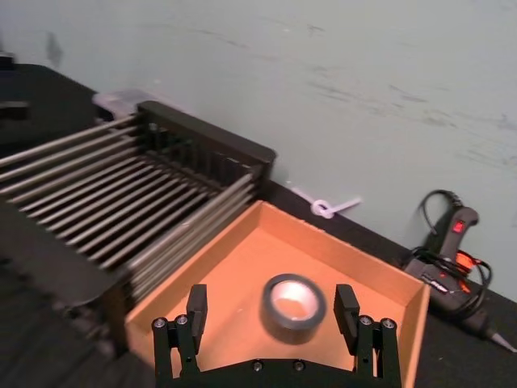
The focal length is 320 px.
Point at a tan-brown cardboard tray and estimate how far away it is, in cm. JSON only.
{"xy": [266, 244], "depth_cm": 37.9}
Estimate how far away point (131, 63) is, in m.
0.587
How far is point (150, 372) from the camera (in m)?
0.245
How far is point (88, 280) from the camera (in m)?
0.202
